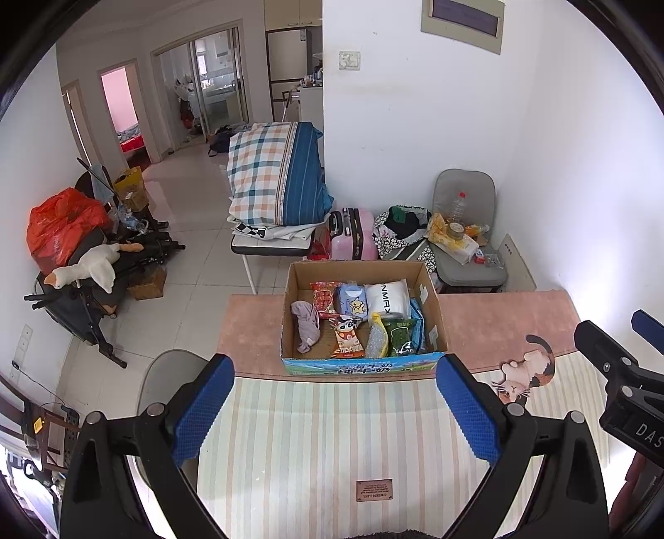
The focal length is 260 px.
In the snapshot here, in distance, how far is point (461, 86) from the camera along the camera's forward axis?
2.557 ft

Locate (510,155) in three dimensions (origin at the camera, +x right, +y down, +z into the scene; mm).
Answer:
(937, -668, 994)

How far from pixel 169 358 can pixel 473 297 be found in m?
0.83

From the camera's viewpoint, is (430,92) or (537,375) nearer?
(537,375)

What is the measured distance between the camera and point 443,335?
1.647 ft

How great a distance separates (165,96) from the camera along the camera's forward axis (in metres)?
2.81

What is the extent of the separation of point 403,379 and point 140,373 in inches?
62.10

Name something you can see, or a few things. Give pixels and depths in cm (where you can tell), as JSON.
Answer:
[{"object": "crumpled mauve cloth", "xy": [308, 326], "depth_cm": 57.4}, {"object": "plush goose", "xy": [89, 265]}, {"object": "green packet", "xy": [399, 340], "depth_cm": 55.1}, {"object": "open cardboard box", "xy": [431, 302], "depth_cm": 57.7}, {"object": "pink suitcase", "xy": [355, 234], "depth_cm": 119.6}, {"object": "white soft pack", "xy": [388, 299], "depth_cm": 60.6}]

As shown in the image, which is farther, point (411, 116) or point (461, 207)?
point (461, 207)

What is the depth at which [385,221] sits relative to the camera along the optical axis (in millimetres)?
1310

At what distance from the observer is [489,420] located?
0.215ft

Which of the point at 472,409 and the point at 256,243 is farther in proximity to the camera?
the point at 256,243

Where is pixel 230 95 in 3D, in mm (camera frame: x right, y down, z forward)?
(-1645, -2958, 3006)

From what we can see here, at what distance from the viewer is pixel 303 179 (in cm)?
117.0

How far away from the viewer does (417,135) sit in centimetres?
101.9

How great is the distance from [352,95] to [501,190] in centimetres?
94.9

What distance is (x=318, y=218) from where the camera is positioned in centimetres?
124.2

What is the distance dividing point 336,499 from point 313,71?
401.0 centimetres
